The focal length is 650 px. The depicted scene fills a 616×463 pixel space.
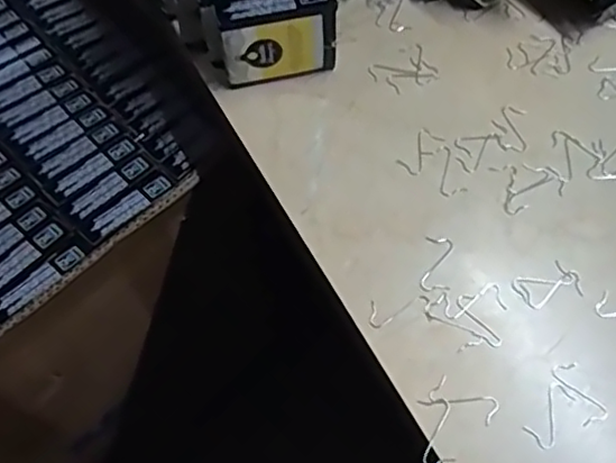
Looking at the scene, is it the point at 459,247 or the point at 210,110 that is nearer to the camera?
the point at 459,247

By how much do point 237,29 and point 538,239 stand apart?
0.22 meters

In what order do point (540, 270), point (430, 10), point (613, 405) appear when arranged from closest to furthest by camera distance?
1. point (613, 405)
2. point (540, 270)
3. point (430, 10)

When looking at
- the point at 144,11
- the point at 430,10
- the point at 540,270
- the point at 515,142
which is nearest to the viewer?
the point at 540,270

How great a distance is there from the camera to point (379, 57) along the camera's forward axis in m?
0.45

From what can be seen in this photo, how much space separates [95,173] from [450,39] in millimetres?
268

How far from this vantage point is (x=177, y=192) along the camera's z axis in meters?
0.47

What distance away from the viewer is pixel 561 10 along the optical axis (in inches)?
18.39

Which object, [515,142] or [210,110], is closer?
[515,142]

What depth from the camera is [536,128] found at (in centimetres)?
41.9

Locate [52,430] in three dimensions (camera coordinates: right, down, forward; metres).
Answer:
(-0.219, 0.173, 0.573)

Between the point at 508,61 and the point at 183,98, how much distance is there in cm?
24.1

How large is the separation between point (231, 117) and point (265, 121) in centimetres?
2.2

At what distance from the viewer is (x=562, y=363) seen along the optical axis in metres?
0.34

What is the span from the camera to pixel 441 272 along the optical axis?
1.211 feet

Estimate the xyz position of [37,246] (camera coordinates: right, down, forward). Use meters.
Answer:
(-0.180, 0.011, 0.457)

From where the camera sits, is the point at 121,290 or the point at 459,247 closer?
the point at 459,247

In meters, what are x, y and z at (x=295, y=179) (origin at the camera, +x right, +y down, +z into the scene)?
(-0.006, -0.031, 0.402)

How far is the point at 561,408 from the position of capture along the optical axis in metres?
0.33

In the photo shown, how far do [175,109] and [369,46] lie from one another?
6.08 inches

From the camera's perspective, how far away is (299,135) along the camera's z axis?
422 millimetres

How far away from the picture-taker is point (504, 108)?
42.6 centimetres

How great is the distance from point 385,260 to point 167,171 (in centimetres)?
18.9
